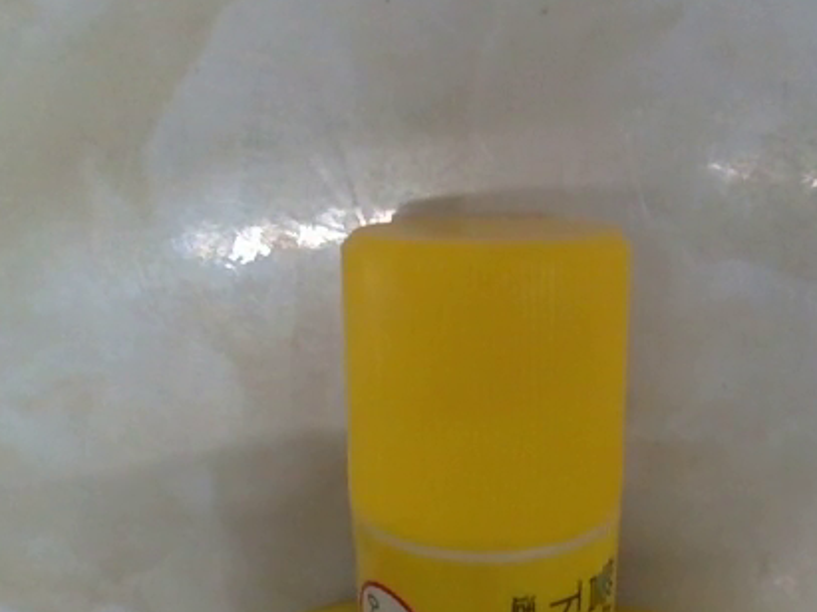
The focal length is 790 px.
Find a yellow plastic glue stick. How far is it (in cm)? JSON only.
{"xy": [484, 322], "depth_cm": 6.0}
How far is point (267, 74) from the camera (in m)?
0.079
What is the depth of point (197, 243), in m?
0.084
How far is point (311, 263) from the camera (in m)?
0.083
